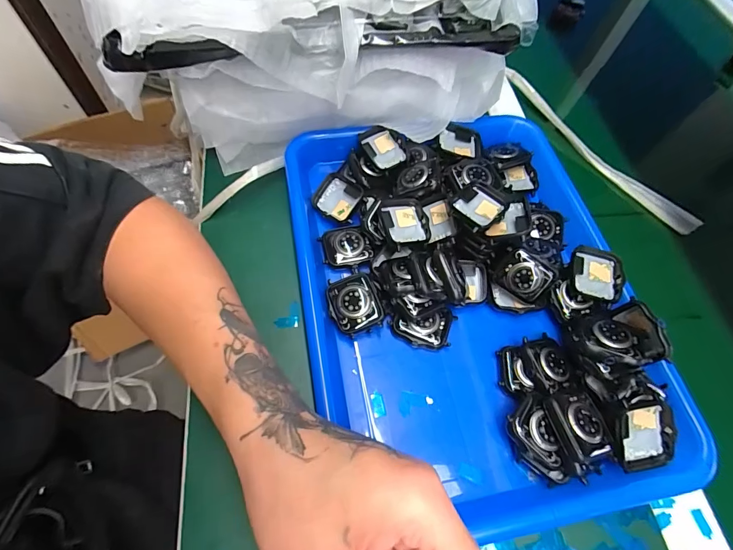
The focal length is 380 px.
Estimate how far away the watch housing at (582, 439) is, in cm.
24.5
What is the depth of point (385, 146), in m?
0.34
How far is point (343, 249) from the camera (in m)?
0.31
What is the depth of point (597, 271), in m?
0.29
